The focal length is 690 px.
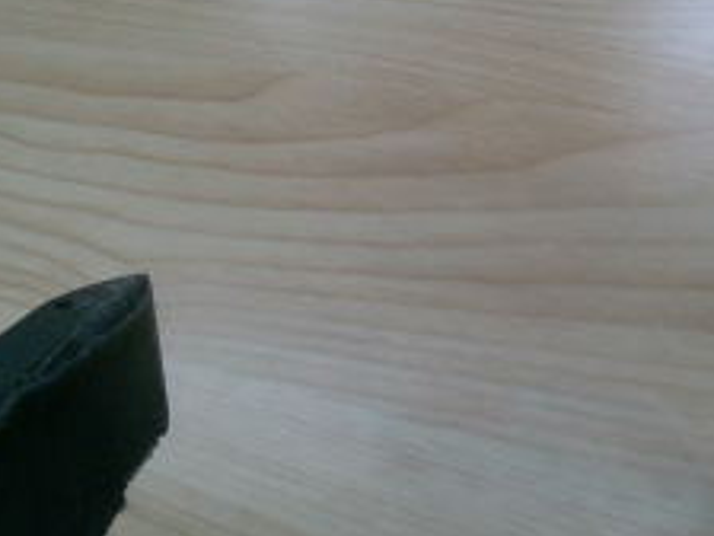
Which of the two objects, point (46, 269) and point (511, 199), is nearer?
point (511, 199)

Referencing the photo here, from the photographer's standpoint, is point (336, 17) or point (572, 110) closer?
point (572, 110)

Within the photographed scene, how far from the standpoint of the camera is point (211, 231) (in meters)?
0.167

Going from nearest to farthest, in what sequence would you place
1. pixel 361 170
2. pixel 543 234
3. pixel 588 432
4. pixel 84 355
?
pixel 84 355 < pixel 588 432 < pixel 543 234 < pixel 361 170

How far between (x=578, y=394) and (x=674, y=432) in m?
0.018

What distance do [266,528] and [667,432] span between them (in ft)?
0.238

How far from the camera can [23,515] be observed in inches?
2.64

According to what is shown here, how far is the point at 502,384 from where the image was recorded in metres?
0.129

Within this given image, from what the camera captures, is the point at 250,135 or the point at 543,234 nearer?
the point at 543,234

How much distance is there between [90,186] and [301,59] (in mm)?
65

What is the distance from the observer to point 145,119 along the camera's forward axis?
0.195 metres

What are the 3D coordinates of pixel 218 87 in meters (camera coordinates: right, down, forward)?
(-0.038, -0.050, 0.197)

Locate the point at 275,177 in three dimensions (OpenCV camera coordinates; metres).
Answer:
(-0.019, -0.022, 0.173)

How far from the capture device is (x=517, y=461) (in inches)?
4.73

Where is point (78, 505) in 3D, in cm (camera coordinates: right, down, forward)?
(-2.8, 2.4, 7.5)

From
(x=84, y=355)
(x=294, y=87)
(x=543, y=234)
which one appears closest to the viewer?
(x=84, y=355)

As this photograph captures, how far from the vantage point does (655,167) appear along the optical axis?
0.148 m

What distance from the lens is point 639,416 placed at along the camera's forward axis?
0.390ft

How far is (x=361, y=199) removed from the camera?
162mm

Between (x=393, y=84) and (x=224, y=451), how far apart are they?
0.102m

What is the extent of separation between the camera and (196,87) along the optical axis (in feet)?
0.654

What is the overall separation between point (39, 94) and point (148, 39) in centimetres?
3.4

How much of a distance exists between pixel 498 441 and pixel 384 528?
2.5cm
